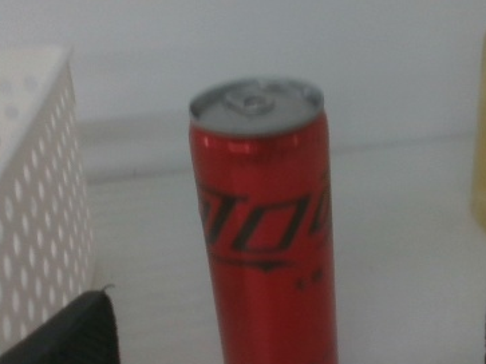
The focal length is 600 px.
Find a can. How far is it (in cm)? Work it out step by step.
Location: (263, 242)
Edges: (207, 248), (332, 242)
Size in the image = sqrt((332 - 207)**2 + (248 - 242)**2) = 125 px
Physical size ~ 5.2 cm
Distance = focal length * physical size / size in the image = 600 * 5.2 / 125 = 25.0 cm
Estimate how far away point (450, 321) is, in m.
0.34
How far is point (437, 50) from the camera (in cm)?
51.2
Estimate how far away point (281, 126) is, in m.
0.21
